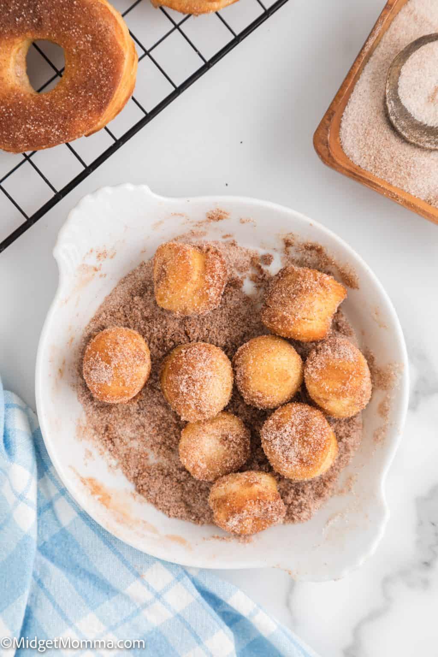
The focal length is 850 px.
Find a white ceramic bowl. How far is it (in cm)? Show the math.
Location: (108, 486)
Edge pixels: (78, 204), (341, 575)
Apparent size = sqrt((341 - 78)^2 + (575 - 204)^2) = 455 px
True size: about 22.6 cm
Depth = focal length * true size / apparent size = 850 * 22.6 / 455 = 42.2 cm
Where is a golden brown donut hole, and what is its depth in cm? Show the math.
Location: (299, 442)
Edge pixels: (275, 411), (322, 473)
Apparent size = sqrt((322 - 275)^2 + (473 - 411)^2) = 78 px
True size: about 3.7 cm
Depth = focal length * true size / apparent size = 850 * 3.7 / 78 = 40.3 cm
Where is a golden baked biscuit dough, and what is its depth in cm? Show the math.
Location: (301, 303)
Edge pixels: (262, 322), (343, 285)
Apparent size = sqrt((343 - 262)^2 + (322 - 285)^2) = 89 px
True size: about 4.2 cm
Depth = focal length * true size / apparent size = 850 * 4.2 / 89 = 40.1 cm
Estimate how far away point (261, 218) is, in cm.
42.1
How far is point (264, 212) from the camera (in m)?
0.416
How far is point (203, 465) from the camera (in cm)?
40.9
